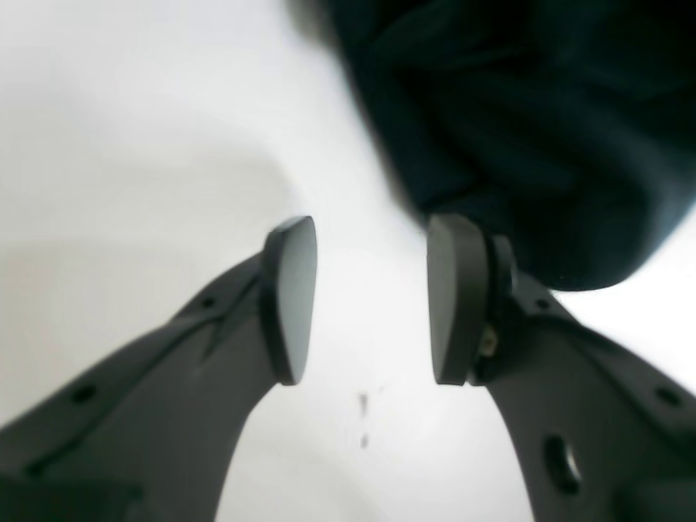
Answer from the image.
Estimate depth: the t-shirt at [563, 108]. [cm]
Approx. 16.2 cm.
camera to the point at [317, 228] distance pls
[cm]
Approx. 17.0 cm.
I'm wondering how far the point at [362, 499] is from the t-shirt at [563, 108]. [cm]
Approx. 18.8 cm.
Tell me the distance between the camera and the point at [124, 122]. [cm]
Approx. 15.5 cm.
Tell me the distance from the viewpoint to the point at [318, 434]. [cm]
Approx. 16.5 cm.
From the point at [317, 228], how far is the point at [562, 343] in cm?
Approx. 11.7 cm.
